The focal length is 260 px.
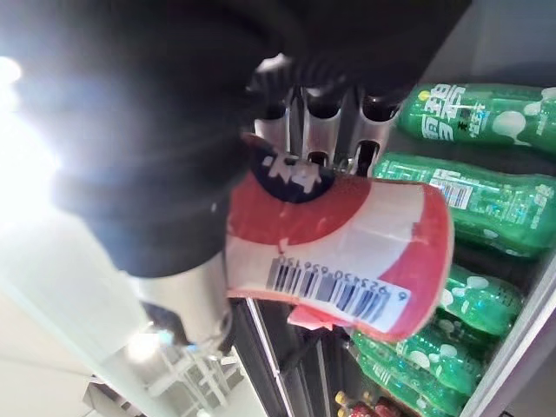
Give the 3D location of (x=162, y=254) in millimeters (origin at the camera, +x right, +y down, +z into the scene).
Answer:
(-26, 8, 62)

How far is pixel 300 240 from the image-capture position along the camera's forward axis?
0.088 m

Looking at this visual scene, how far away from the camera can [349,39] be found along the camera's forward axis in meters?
0.063

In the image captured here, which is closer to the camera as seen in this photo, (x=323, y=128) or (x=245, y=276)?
(x=245, y=276)

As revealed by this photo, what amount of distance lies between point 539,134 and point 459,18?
23.7 centimetres

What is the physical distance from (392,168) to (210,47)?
11.21 inches

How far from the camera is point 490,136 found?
24.2 cm

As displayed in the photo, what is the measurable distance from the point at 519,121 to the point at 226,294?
0.286 meters

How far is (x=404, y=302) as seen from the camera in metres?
0.084

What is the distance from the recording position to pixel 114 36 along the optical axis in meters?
0.038

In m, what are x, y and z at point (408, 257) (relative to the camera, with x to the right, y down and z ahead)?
(0.043, 0.012, 0.083)

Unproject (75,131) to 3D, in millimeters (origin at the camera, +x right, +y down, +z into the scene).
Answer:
(-35, -16, 47)

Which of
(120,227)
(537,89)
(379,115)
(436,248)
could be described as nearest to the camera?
(120,227)

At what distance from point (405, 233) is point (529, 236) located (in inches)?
8.47

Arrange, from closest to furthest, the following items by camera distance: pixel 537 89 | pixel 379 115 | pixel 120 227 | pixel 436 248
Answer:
pixel 120 227 < pixel 436 248 < pixel 379 115 < pixel 537 89

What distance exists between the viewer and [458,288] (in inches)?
10.77

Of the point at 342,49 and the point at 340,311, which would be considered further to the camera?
the point at 340,311

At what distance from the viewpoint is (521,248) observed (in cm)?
22.4

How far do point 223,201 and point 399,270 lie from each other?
0.195 ft

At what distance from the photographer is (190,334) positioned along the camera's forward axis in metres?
0.081

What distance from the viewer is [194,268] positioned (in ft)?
0.223

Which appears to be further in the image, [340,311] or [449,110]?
[449,110]

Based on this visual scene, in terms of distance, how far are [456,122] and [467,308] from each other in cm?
18.8
